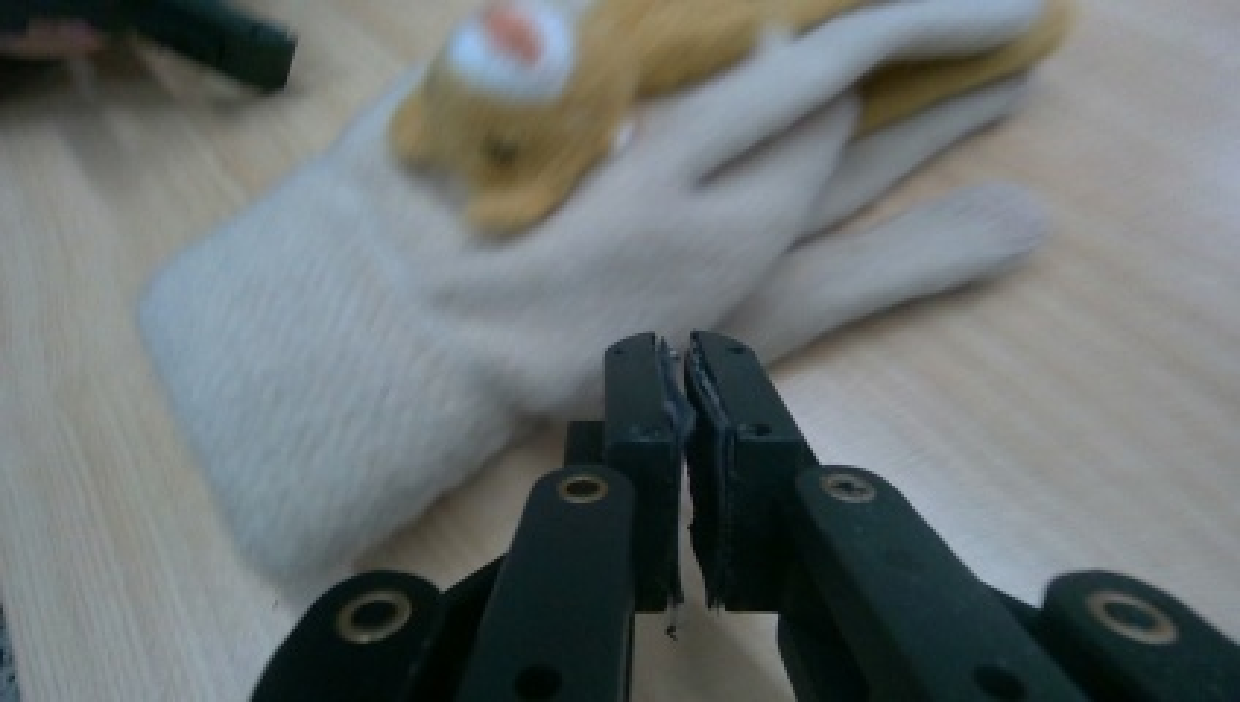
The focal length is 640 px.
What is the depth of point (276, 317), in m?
0.133
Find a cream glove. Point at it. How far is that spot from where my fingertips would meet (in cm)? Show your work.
Where the fingertips would meet: at (669, 387), depth ≈ 11.2 cm
Cream glove: at (372, 340), depth ≈ 12.8 cm
Forward = object depth − fingertip depth = 12.8 − 11.2 = 1.6 cm
Right of the fingertips ≈ -5.8 cm
Down from the fingertips ≈ -0.8 cm
Total distance = √(forward² + right² + down²) = √(1.6² + (-5.8)² + (-0.8)²) = 6.1 cm
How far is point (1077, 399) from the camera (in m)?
0.124
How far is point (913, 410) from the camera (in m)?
0.128
